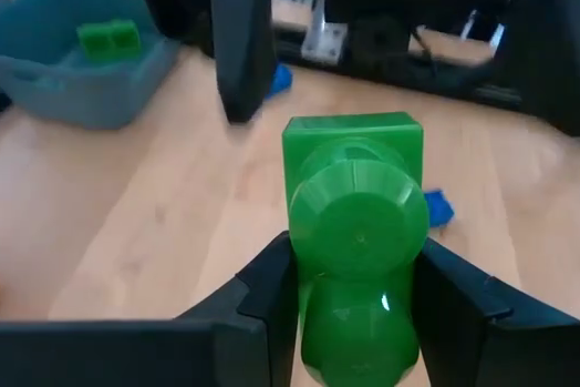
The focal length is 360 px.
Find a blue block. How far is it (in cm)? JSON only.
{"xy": [442, 213], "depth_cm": 33.8}
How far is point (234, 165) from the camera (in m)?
0.364
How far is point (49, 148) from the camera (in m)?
0.346
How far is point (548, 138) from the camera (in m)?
0.464
